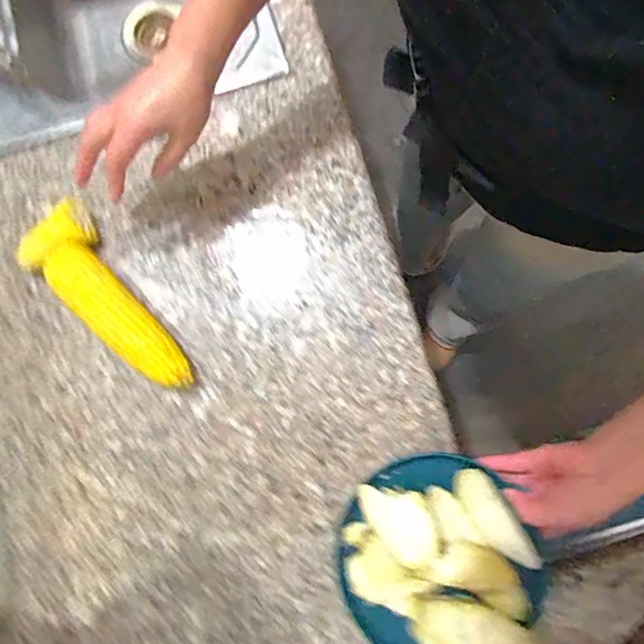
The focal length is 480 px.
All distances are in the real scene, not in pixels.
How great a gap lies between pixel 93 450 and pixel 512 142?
53.6cm

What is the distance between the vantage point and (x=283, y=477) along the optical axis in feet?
1.749

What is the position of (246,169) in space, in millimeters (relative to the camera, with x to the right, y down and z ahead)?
(-91, -187, 585)

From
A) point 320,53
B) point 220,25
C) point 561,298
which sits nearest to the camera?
point 220,25

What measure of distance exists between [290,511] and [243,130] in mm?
449

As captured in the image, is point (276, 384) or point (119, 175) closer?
point (119, 175)

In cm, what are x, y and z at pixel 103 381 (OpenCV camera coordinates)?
(-24.6, 6.7, 56.6)

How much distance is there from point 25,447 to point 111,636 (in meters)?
0.215

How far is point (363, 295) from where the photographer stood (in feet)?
1.825

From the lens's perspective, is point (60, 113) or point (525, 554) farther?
point (60, 113)

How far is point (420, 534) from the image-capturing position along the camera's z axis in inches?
18.55

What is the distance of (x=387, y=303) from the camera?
552mm

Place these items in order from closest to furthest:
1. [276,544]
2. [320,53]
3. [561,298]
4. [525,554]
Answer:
[525,554]
[276,544]
[320,53]
[561,298]

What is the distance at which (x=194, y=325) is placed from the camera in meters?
0.569

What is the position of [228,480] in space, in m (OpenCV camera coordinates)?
(-0.101, 0.172, 0.540)

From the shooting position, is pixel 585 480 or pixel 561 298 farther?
pixel 561 298

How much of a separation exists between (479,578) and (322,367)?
0.262 metres

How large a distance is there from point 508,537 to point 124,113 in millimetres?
545

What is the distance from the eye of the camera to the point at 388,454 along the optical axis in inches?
21.32

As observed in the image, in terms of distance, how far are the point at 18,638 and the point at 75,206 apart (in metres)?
0.464

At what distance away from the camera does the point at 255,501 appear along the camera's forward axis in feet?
1.767

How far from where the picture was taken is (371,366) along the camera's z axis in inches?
21.71

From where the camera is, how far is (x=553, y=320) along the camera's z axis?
1.180 meters
